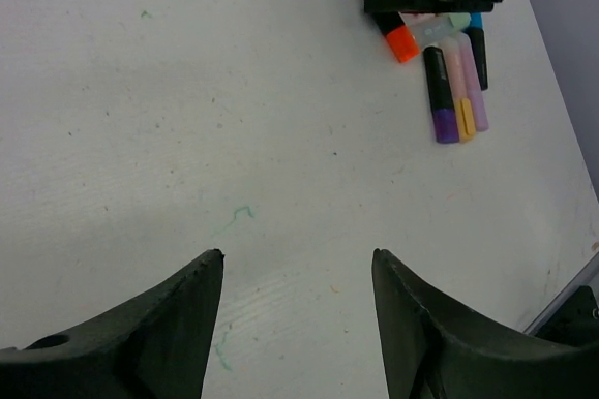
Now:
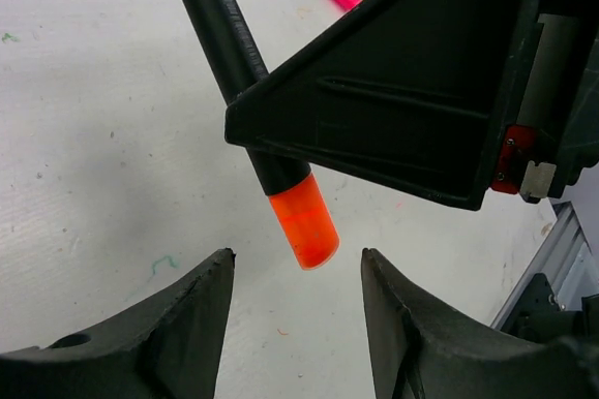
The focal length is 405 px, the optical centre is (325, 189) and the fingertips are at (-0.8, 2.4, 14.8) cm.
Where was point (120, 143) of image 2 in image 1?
[219, 107]
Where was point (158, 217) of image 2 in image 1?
[242, 172]
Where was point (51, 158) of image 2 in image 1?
[167, 113]
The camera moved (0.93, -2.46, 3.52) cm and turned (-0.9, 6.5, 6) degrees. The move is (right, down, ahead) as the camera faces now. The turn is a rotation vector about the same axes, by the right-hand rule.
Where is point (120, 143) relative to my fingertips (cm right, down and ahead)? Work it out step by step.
In image 1: (219, 107)
Lens distortion: small
Without the rotation = (219, 107) rotated by (0.9, -6.5, -6) degrees = (159, 112)
Disparity in x = 159 - 120 = 39 px
Pixels from centre = 159 - 325 = -166 px
Depth = (focal length * move right - pixels from centre * move ahead) / disparity = (405 * 0.93 - (-166) * 3.52) / 39 = (376.65 - (-584.32)) / 39 = 960.97 / 39 = 24.6 cm
Right of the camera = (x - centre x) * depth / focal length = (120 - 325) * 24.6 / 405 = -12.5 cm
Down from the camera = (y - centre y) * depth / focal length = (143 - 189) * 24.6 / 405 = -2.8 cm
From the fingertips = (right, down, depth) - fingertips = (-12.5, -2.8, 24.6) - (-0.8, 2.4, 14.8) = (-11.7, -5.2, 9.8) cm
Between the fingers? no
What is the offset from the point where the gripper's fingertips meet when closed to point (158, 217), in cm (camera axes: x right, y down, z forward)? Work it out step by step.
In image 1: (242, 172)
Lens distortion: small
Without the rotation = (242, 172) rotated by (0.9, -6.5, -6) degrees = (191, 177)
Disparity in y = 177 - 217 = -40 px
Pixels from centre = 177 - 189 = -12 px
Depth = (focal length * move down - pixels from centre * move ahead) / disparity = (405 * (-2.46) - (-12) * 3.52) / (-40) = (-996.3 - (-42.24)) / (-40) = -954.06 / (-40) = 23.9 cm
Right of the camera = (x - centre x) * depth / focal length = (158 - 325) * 23.9 / 405 = -9.9 cm
Down from the camera = (y - centre y) * depth / focal length = (217 - 189) * 23.9 / 405 = 1.7 cm
From the fingertips = (right, down, depth) - fingertips = (-9.9, 1.7, 23.9) - (-0.8, 2.4, 14.8) = (-9.1, -0.7, 9.1) cm
Between the fingers? no
